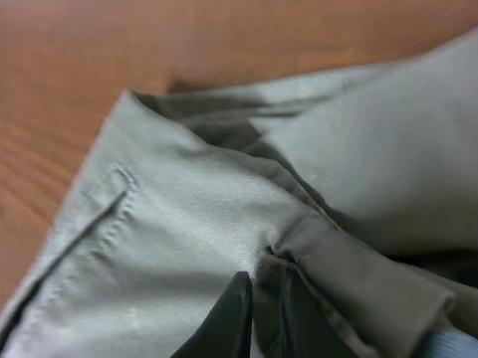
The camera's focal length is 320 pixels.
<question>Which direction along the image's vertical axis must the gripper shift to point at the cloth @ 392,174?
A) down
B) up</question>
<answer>B</answer>
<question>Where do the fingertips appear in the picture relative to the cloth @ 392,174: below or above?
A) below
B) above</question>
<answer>A</answer>
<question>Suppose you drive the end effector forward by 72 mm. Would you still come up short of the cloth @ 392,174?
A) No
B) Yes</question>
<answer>A</answer>
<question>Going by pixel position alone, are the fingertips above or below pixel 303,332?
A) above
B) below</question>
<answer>A</answer>
